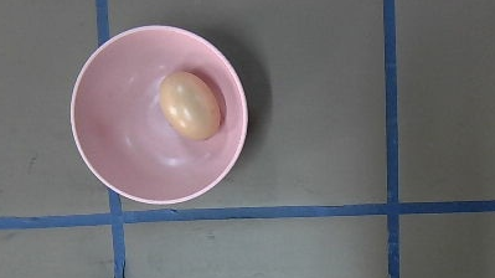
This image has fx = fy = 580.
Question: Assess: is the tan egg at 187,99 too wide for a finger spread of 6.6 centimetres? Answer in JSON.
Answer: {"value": false}

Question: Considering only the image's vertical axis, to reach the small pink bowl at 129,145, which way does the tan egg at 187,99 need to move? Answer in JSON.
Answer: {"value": "down"}

